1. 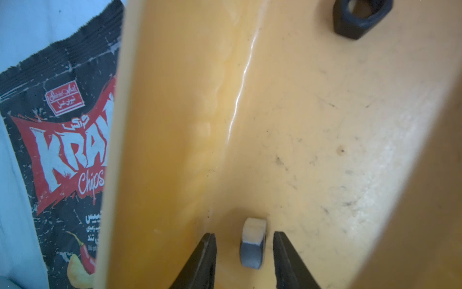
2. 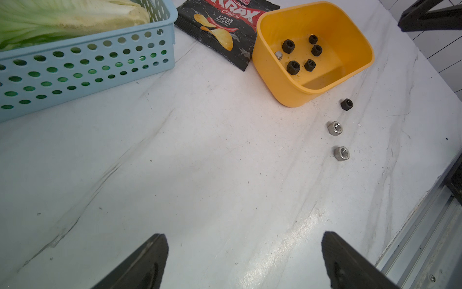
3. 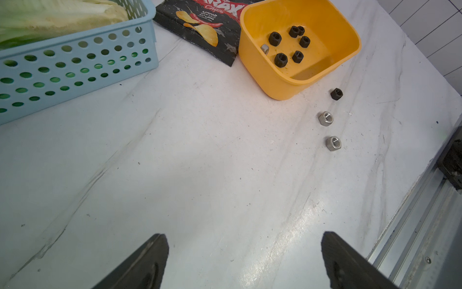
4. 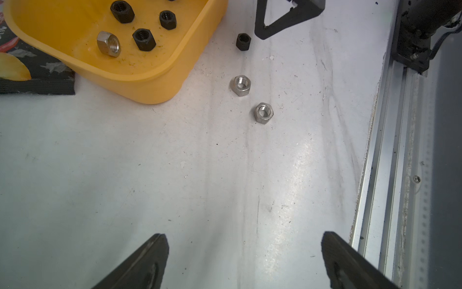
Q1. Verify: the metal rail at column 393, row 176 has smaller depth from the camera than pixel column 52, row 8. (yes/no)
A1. No

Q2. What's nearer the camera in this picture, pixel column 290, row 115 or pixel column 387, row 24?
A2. pixel column 290, row 115

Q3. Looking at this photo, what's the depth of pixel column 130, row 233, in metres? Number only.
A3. 0.175

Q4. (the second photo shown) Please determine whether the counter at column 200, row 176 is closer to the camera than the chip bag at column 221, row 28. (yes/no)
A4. Yes

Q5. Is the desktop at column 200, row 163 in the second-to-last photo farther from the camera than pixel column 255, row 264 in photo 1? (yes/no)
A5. Yes

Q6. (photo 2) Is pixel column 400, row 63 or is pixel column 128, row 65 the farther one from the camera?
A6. pixel column 400, row 63

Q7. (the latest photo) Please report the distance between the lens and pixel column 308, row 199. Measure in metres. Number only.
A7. 0.207

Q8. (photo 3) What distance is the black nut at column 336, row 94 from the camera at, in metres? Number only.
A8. 0.333

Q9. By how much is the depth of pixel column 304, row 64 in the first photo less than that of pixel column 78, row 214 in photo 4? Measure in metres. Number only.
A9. 0.087

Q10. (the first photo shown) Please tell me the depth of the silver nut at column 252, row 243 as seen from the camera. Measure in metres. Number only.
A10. 0.092

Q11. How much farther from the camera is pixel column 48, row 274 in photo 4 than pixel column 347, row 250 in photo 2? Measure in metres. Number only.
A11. 0.085

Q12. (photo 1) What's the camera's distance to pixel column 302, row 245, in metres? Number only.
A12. 0.099

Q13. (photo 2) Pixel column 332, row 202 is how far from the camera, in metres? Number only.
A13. 0.271

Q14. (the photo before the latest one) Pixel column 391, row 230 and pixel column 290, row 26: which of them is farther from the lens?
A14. pixel column 290, row 26

